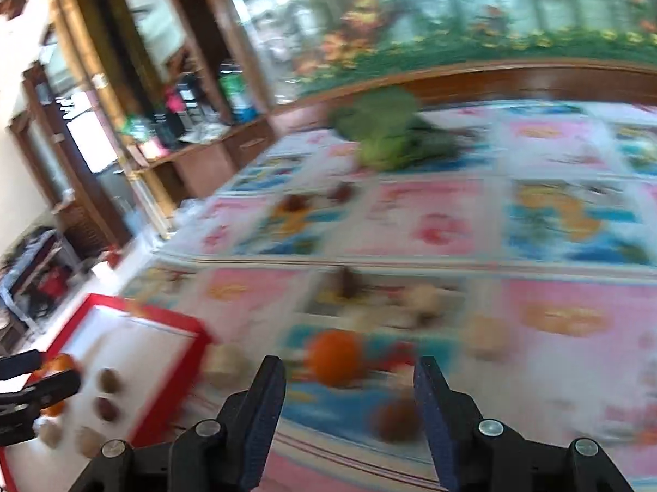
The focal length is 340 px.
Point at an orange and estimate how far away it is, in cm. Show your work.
Location: (336, 364)
Opposite edges: (335, 329), (335, 387)
Size in the image = 387 − 329 = 58 px
Real size ≈ 3.3 cm
Distance from the camera = focal length × real size / size in the image = 340 × 3.3 / 58 = 19.3 cm
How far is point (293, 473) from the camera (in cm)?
15.9
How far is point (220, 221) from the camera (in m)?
0.453
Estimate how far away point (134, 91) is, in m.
1.589
